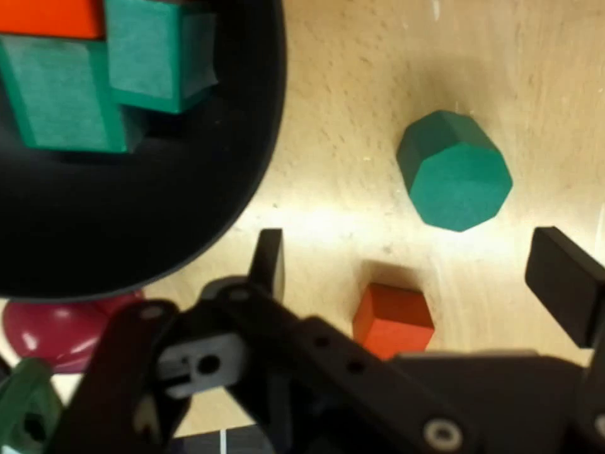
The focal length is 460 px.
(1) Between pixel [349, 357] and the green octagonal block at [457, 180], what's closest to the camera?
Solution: Pixel [349, 357].
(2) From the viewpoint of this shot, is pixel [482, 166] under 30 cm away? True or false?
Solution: true
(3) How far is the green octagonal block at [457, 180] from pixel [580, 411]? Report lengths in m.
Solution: Just about 0.121 m.
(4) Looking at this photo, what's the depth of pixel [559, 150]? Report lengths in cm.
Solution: 20.8 cm or so.
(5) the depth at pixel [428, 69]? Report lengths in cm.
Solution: Looks like 19.5 cm.
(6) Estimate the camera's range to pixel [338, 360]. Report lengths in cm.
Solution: The depth is 8.4 cm.
